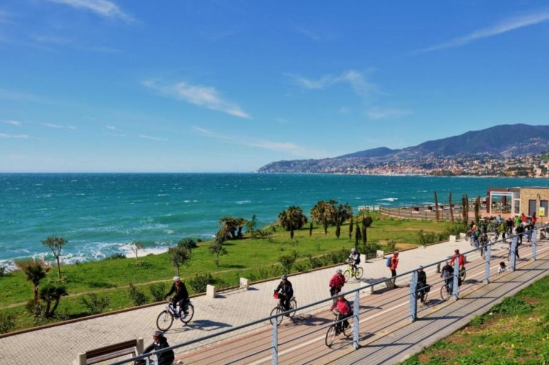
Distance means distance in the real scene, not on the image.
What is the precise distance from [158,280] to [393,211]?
3828 centimetres

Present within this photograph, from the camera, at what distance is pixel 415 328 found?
968cm

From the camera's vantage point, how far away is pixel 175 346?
586 centimetres

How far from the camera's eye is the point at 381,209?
57750mm

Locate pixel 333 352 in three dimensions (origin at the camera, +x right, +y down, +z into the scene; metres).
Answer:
(1.33, 3.80, 8.79)

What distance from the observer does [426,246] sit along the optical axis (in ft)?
89.5

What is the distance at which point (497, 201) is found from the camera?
60.9 metres

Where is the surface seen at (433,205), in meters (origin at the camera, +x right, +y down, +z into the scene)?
(24.67, 3.65, 61.06)

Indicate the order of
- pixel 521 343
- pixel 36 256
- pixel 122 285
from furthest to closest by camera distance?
pixel 36 256, pixel 122 285, pixel 521 343

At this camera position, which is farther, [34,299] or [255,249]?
[255,249]

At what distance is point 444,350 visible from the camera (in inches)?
316

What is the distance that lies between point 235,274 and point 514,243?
14.7 meters

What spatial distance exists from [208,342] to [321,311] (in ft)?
13.6

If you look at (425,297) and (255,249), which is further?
(255,249)

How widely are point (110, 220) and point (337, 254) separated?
52917 mm

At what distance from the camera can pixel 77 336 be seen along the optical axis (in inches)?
470

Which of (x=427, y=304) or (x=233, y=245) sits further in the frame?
(x=233, y=245)

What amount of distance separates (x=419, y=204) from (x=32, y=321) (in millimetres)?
71274

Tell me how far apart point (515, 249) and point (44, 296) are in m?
18.1

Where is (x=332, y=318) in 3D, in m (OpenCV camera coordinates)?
(1.79, 4.24, 12.23)

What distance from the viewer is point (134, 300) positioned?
55.3 feet

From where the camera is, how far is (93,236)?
51.5 metres

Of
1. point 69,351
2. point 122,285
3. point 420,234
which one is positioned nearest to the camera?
point 69,351
